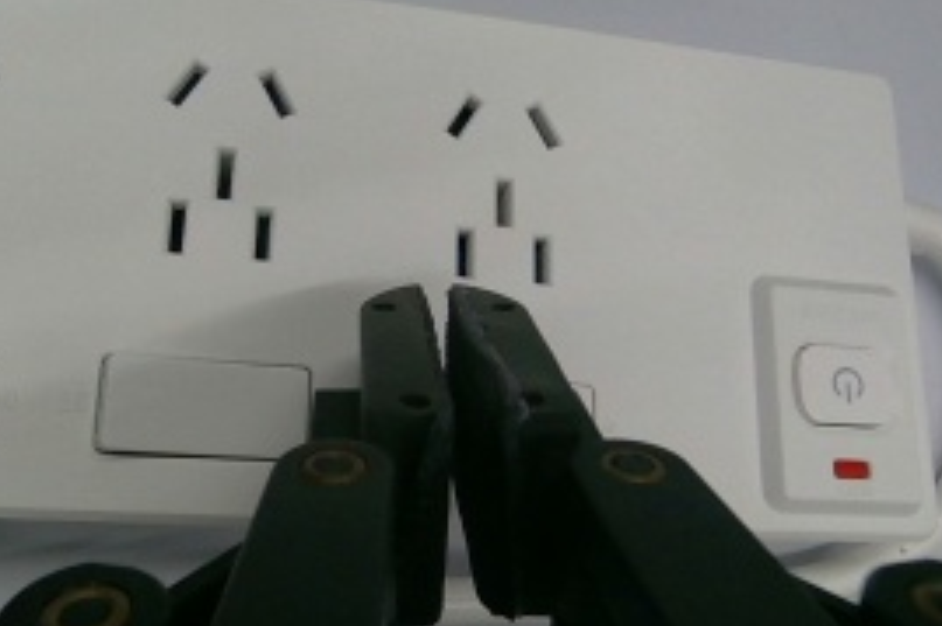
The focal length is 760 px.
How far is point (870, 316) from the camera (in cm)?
12.8
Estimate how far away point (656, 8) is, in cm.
16.1
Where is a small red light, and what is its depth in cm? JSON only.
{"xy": [852, 470], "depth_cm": 12.2}
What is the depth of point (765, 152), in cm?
13.2
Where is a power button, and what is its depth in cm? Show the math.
Location: (845, 375)
Opposite edges: (845, 347), (845, 424)
Apparent size = 424 - 347 = 77 px
Actual size ≈ 1.3 cm
Depth = focal length · actual size / apparent size = 760 · 1.3 / 77 = 12.8 cm
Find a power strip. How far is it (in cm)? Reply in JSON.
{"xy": [47, 187], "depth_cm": 11.0}
